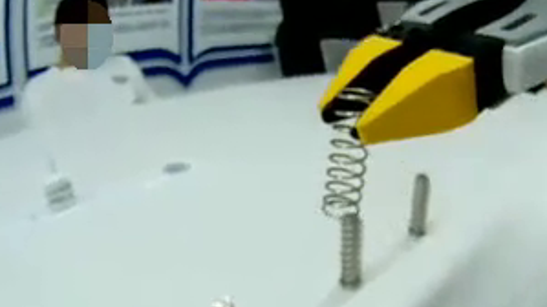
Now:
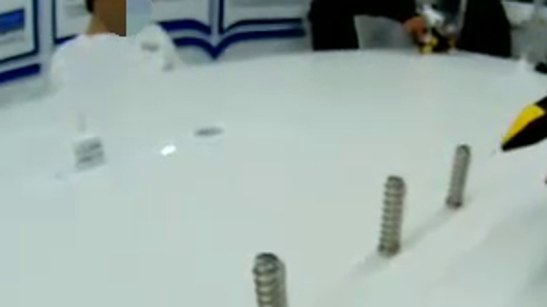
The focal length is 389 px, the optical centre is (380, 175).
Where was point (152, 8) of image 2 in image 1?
[117, 40]
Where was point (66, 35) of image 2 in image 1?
[39, 67]
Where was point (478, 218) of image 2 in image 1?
[441, 246]
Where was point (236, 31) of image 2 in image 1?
[206, 59]
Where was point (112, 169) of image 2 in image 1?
[84, 208]
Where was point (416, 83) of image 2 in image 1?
hidden
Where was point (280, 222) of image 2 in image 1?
[246, 259]
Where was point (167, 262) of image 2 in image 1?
[138, 303]
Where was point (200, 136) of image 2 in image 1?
[168, 172]
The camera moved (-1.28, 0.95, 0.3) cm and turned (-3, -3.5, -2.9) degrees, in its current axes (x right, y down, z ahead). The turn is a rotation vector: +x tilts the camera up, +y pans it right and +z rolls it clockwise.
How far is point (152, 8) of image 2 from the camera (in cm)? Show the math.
Same point in image 1: (117, 40)
Lens distortion: too large to triangulate
Depth by eye ~ 171.1 cm
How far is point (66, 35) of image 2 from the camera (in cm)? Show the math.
Same point in image 1: (39, 67)
Lens distortion: too large to triangulate
Depth by eye ~ 138.0 cm
